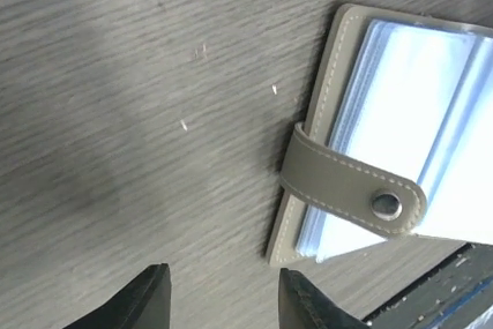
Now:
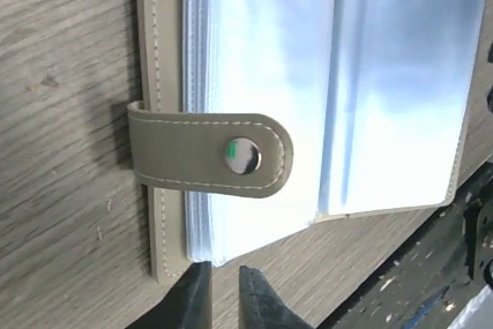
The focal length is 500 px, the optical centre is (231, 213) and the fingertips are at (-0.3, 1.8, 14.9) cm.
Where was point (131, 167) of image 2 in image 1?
[278, 171]
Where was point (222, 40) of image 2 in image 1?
[376, 89]
